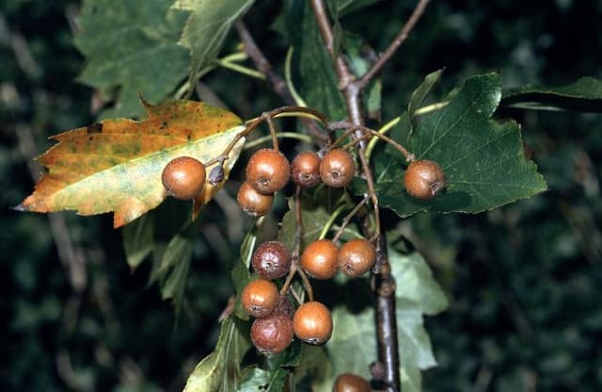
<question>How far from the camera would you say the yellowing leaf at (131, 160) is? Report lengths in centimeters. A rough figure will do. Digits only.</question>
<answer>36</answer>
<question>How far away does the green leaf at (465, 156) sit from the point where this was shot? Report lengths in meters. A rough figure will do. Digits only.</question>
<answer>0.35</answer>
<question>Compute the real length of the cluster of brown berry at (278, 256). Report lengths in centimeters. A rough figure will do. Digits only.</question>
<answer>6</answer>
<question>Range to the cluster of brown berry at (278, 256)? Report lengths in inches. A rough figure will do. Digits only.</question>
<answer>14</answer>
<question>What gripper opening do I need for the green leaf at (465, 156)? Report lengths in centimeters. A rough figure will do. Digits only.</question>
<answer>5</answer>
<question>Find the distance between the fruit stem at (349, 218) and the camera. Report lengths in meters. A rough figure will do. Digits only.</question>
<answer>0.35</answer>
